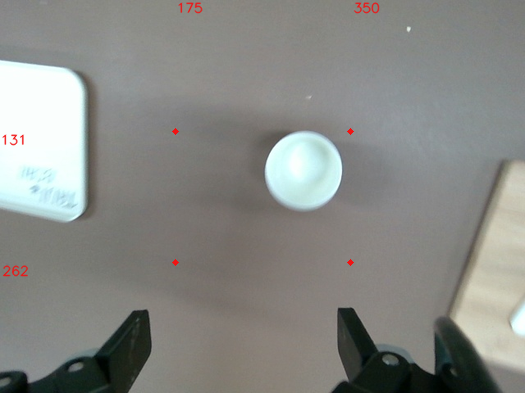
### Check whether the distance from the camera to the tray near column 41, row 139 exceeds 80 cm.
No.

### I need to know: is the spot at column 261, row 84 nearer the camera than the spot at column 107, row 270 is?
Yes.

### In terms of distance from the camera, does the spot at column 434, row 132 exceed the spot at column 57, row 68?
No.

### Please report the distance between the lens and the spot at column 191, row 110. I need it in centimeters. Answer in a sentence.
The spot at column 191, row 110 has a depth from the camera of 41.5 cm.

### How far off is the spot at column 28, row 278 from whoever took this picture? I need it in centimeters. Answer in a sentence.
The distance from the camera to the spot at column 28, row 278 is 53.3 cm.

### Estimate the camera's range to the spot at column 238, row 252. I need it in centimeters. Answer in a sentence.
The camera sees the spot at column 238, row 252 at a depth of 44.2 cm.

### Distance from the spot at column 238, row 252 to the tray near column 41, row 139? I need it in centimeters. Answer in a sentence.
From the tray near column 41, row 139 to the spot at column 238, row 252 it is 34.0 cm.

